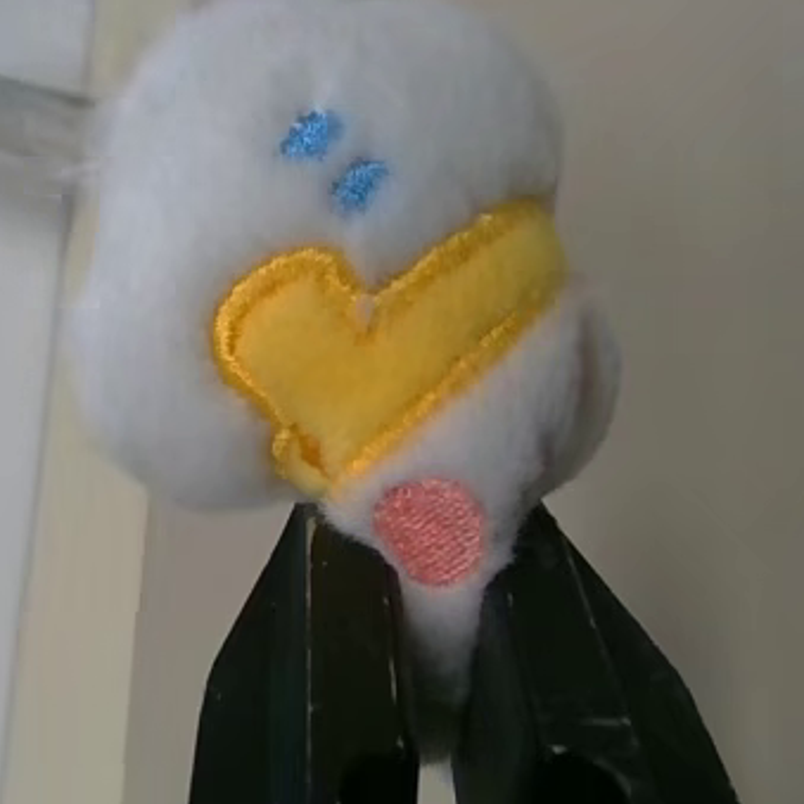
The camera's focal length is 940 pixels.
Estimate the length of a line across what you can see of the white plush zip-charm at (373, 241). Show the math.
Physical span: about 4.6 cm
Edges: (232, 503), (490, 27)
Span in pixels = sqrt((490 - 232)^2 + (503 - 27)^2) = 541 px
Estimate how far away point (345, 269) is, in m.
0.072
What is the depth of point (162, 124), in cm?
7.4
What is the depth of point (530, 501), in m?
0.074
